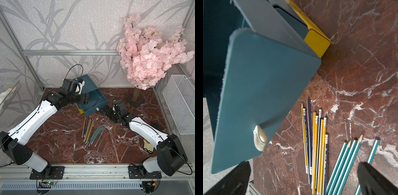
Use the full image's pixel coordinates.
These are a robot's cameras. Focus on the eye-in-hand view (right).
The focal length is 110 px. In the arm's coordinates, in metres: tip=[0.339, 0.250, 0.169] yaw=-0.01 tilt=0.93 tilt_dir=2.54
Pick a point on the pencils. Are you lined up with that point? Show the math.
Pencils: pixel (317, 151)
Spot straight below the gripper: (371, 132)
Offset right in the picture ≈ -0.117 m
Offset up in the picture ≈ -0.066 m
Picture right, in the arm's axes = (cos(yaw), sin(yaw)) = (cos(-0.01), sin(-0.01)) = (1.000, -0.010)
Picture up, in the arm's axes = (-sin(yaw), cos(yaw)) = (0.010, 1.000)
Move = offset right × picture right + offset up × picture up = -0.117 × (1.000, -0.010) + (-0.066) × (0.010, 1.000) = (-0.118, -0.065) m
Target = tip + move = (0.339, 0.250) + (-0.118, -0.065) = (0.221, 0.185) m
Length of the move = √((-0.118)² + (-0.065)²) = 0.135 m
Lined up (within 0.02 m)? 0.135 ≥ 0.02, so no
